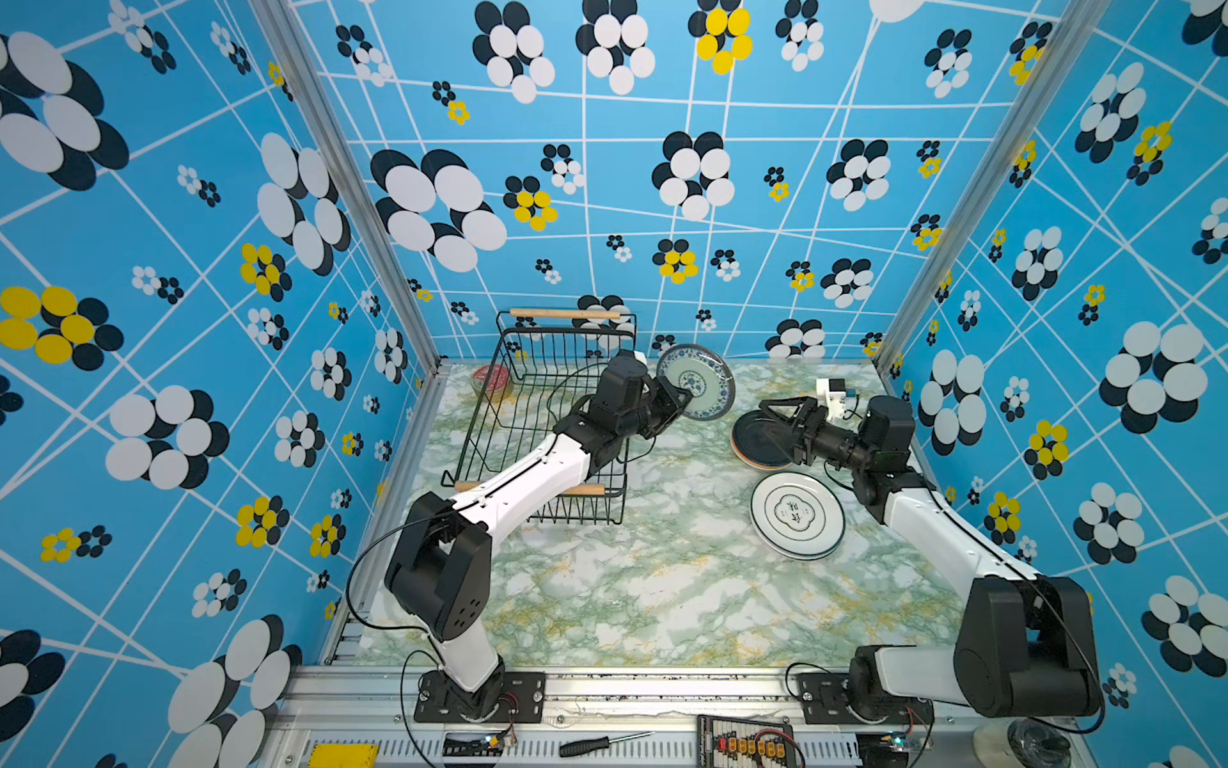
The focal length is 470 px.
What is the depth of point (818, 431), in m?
0.740
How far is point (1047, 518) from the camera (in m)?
0.772
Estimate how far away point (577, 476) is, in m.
0.600
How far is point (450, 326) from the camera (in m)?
1.186
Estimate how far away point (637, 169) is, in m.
0.904
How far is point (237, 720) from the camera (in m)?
0.668
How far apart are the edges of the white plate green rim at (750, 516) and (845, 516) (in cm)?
18.4
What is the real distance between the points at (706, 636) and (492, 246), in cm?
87.7
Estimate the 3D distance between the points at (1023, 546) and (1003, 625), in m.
0.545
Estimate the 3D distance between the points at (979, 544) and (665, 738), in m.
0.531
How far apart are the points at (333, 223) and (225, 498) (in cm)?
53.1
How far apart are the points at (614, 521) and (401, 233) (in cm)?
74.0
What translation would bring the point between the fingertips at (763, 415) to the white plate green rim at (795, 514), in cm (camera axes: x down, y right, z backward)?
19.7, 9.4, -10.5
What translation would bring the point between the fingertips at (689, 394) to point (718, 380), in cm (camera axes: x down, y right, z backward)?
-2.6, 5.7, -2.7
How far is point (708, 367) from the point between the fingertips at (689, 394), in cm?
6.9
